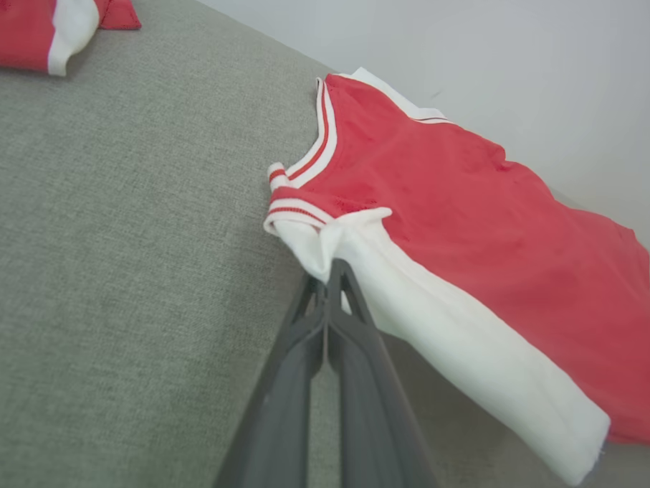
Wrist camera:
Compute the depth of the spot at pixel column 52, row 21 in camera coordinates. Use mm.
176 mm
Compared with the spot at pixel column 572, row 339, is the spot at pixel column 55, row 127 farther from the camera? Reply YES or NO.
NO
Distance of the spot at pixel column 415, row 229 from the lens? Use mm.
241 mm
What's the depth to the spot at pixel column 249, row 77? Use mm.
275 mm
closer to camera: the spot at pixel column 265, row 333 or the spot at pixel column 582, row 182?
the spot at pixel column 265, row 333
